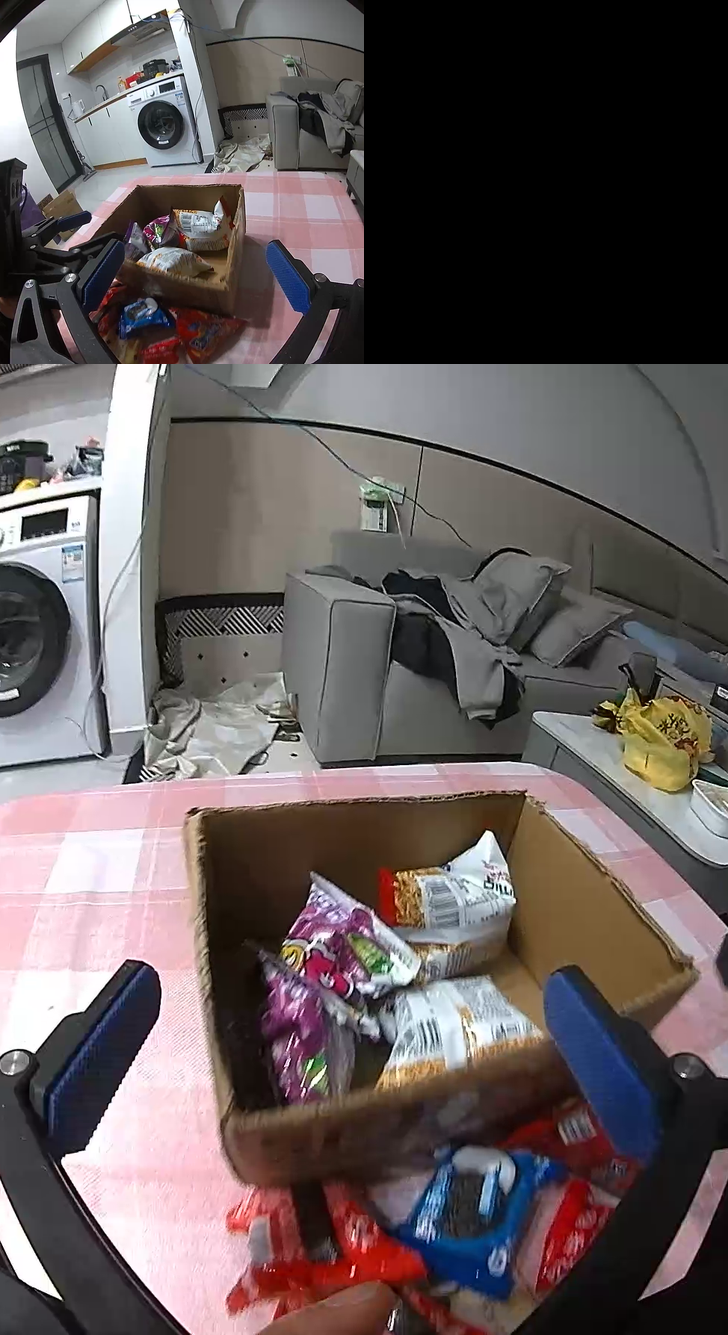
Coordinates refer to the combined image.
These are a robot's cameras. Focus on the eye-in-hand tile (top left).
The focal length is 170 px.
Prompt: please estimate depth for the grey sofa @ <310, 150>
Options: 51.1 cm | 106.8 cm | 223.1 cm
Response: 106.8 cm

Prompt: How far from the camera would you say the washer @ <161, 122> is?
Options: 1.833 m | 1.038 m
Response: 1.833 m

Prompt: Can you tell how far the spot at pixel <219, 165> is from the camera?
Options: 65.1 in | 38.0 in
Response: 65.1 in

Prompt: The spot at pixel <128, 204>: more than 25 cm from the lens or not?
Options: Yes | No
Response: Yes

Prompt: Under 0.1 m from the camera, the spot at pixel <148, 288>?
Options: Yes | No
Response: No

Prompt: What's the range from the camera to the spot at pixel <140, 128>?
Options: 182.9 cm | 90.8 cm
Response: 182.9 cm

